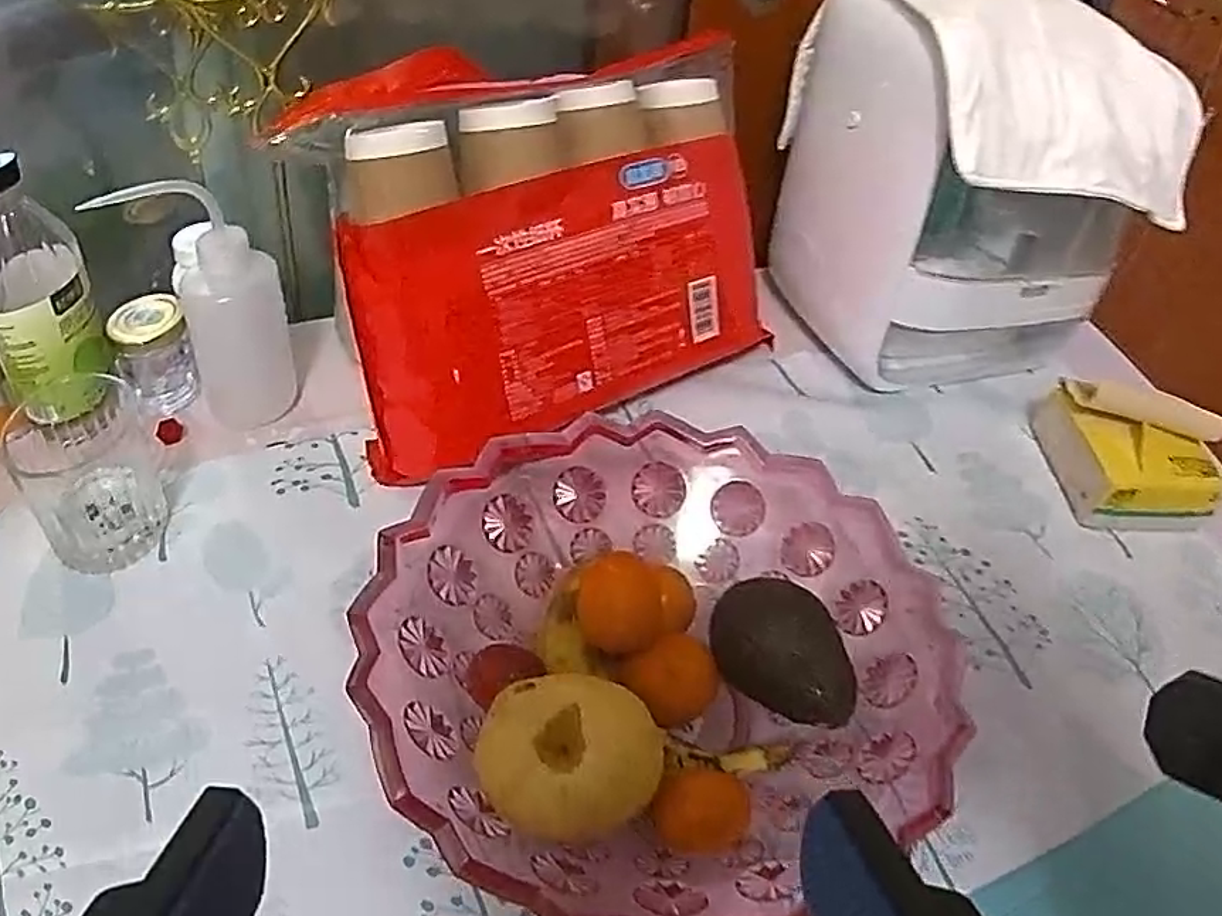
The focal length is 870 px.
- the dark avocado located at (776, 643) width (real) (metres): 0.057
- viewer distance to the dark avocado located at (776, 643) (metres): 0.381
